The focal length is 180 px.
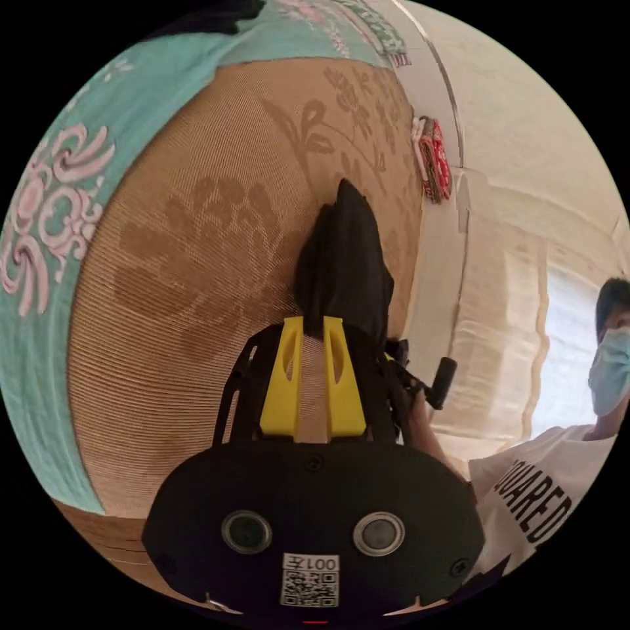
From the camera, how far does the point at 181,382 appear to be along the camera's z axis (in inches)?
4.84

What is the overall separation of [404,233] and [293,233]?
0.61 metres

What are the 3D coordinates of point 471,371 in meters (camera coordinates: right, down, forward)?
(0.820, 0.264, 0.767)

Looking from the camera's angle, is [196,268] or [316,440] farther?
[316,440]

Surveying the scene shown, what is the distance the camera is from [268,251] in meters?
0.18

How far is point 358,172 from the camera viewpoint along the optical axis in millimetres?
298

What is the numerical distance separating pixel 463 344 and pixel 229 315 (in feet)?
3.61

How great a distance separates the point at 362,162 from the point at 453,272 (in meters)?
0.94

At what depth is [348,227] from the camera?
0.23m

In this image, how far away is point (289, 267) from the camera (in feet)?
0.68

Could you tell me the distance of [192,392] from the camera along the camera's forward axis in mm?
131

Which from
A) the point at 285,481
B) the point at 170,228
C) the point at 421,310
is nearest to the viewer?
the point at 285,481

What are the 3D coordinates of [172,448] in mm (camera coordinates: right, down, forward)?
(-132, 115, 111)

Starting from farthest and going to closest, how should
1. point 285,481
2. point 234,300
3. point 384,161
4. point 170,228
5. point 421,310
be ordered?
1. point 421,310
2. point 384,161
3. point 234,300
4. point 170,228
5. point 285,481

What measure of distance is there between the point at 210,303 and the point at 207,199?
87 mm

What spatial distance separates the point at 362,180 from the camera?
315 millimetres

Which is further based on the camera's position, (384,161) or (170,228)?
(384,161)

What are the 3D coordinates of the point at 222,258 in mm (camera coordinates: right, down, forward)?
(-81, -54, 140)

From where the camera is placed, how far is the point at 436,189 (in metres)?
0.91

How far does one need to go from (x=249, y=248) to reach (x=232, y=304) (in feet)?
0.18

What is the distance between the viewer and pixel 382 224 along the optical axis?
0.43m

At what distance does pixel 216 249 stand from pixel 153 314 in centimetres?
7.2

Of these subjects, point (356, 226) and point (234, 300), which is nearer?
point (234, 300)
